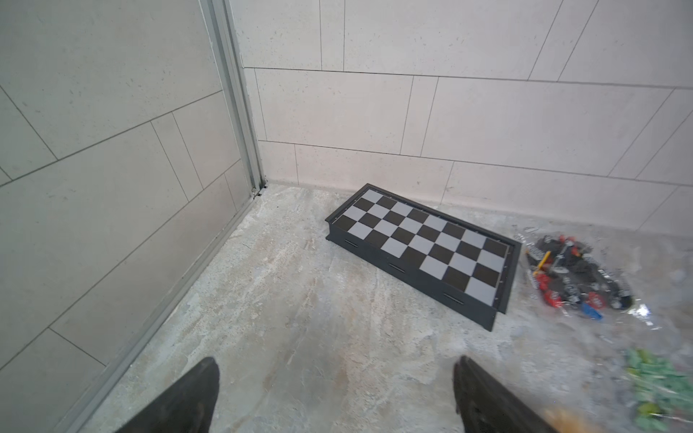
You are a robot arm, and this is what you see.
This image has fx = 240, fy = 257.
lens-to-pixel <580, 266> distance:
310 mm
estimated depth of pixel <475, 73>:
359 mm
distance from camera to pixel <199, 21>:
367 mm
shallower of pixel <230, 365> and pixel <551, 176>:
pixel <230, 365>
viewer distance to pixel <222, 118>:
440 mm
sensor-to-pixel <396, 326> distance:
290 mm
